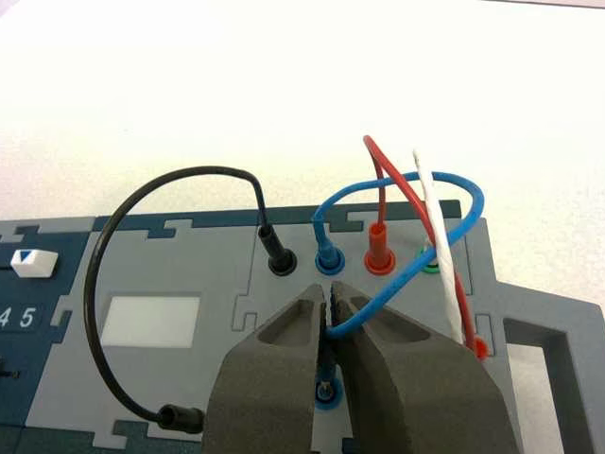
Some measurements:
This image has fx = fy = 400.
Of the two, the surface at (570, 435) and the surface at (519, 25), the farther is the surface at (519, 25).
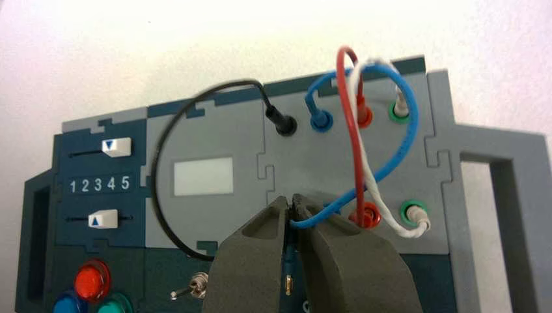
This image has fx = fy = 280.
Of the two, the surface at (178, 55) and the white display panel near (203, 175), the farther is the surface at (178, 55).
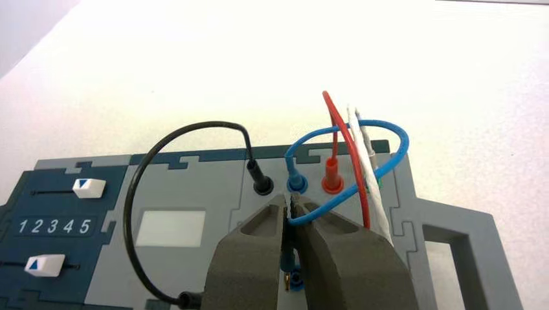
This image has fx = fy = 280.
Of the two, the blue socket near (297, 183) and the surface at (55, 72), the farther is the surface at (55, 72).
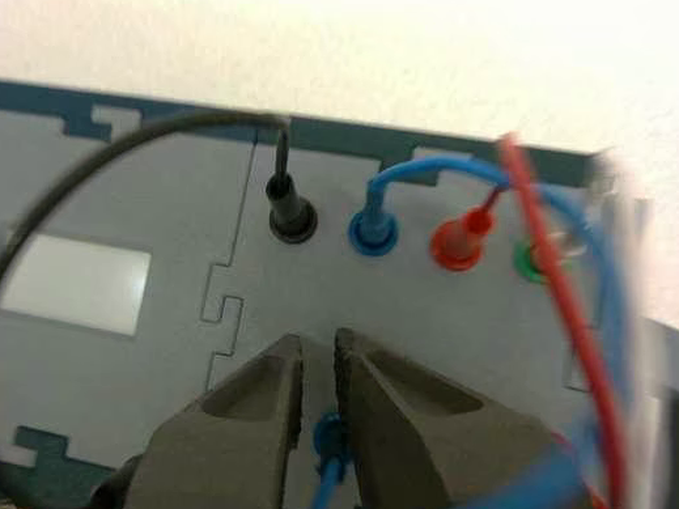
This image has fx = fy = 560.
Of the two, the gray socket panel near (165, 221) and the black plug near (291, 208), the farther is the gray socket panel.
